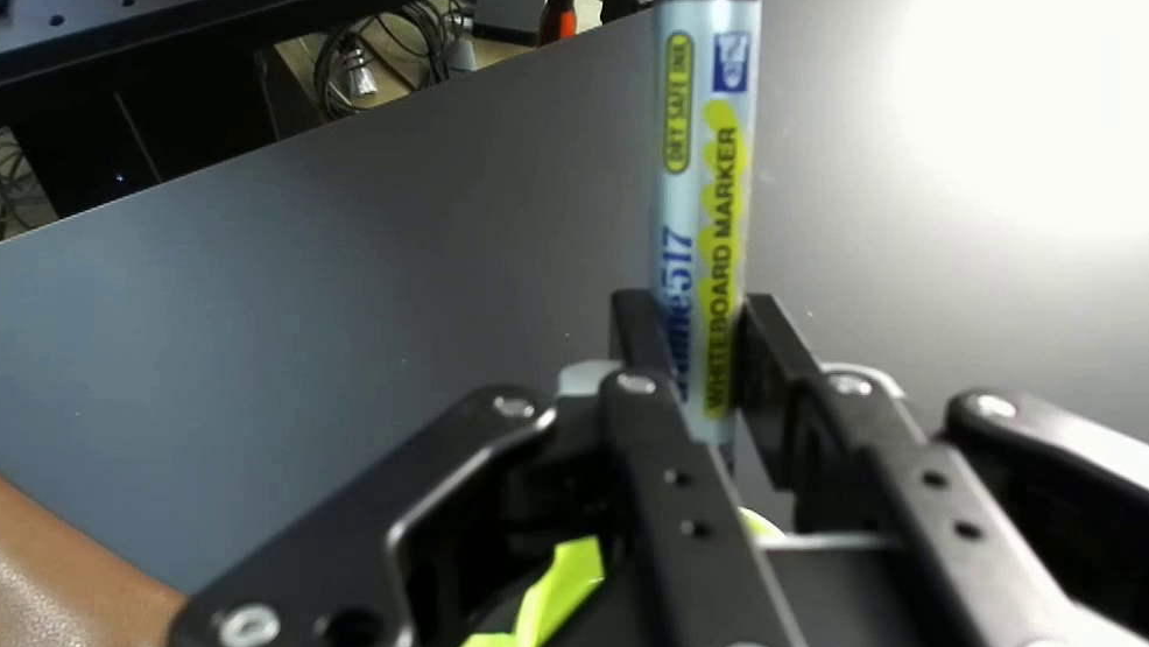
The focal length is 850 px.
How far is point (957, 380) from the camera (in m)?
0.364
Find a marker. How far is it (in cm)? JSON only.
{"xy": [711, 181], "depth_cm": 15.6}
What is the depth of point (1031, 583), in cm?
7.8
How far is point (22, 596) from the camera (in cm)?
26.5
